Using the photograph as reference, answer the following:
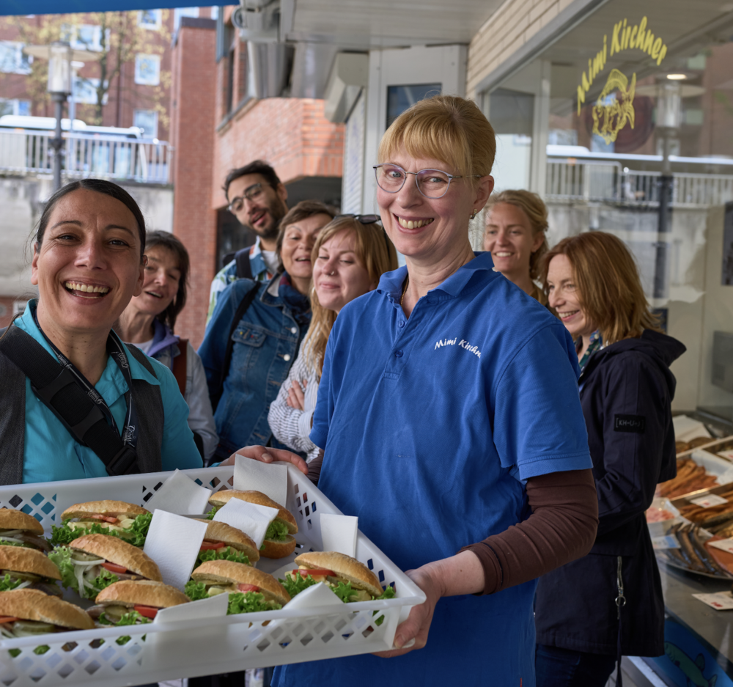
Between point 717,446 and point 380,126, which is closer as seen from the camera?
point 717,446

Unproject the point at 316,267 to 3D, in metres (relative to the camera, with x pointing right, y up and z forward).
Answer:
(-0.24, 0.36, 3.47)

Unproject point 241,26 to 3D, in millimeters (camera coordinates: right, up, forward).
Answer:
(-1298, 3296, 7574)

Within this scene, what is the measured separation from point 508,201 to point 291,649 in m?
3.53

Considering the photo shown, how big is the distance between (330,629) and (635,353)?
1.90m

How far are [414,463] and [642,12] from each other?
380 centimetres

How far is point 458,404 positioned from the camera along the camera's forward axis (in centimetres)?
172

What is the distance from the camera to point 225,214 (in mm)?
21828

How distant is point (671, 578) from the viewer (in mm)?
4309

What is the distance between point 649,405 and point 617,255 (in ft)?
2.66

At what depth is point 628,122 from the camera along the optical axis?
509 centimetres

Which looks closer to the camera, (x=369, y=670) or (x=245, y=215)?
(x=369, y=670)

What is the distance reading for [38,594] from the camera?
1.40 metres

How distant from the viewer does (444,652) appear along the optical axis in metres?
1.75

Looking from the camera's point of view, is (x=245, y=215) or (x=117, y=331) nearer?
(x=117, y=331)

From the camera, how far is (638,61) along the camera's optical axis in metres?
4.68

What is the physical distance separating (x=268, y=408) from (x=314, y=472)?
180 cm

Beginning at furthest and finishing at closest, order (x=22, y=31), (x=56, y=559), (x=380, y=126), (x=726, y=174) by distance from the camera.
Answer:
(x=22, y=31)
(x=380, y=126)
(x=726, y=174)
(x=56, y=559)

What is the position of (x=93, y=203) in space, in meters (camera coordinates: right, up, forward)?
(-0.82, 0.42, 2.19)

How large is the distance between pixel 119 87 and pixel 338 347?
34077mm

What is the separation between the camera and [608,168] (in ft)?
18.7

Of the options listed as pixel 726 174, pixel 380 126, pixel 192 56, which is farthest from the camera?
pixel 192 56

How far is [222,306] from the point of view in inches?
164
